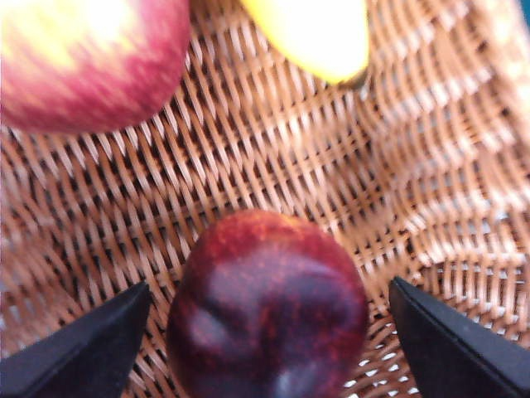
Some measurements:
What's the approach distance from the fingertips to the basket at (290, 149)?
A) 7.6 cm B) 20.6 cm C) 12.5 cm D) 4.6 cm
D) 4.6 cm
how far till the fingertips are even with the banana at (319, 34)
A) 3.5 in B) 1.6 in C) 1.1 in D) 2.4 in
C) 1.1 in
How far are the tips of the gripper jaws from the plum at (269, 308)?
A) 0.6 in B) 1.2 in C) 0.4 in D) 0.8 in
B) 1.2 in
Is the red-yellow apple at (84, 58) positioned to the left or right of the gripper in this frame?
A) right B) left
B) left
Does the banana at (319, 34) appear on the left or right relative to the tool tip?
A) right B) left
A) right
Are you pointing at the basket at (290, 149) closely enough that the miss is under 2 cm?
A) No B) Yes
A) No
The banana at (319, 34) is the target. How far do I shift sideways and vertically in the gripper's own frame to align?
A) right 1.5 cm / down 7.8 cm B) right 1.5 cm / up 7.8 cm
B) right 1.5 cm / up 7.8 cm
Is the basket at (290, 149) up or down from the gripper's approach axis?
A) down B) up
B) up
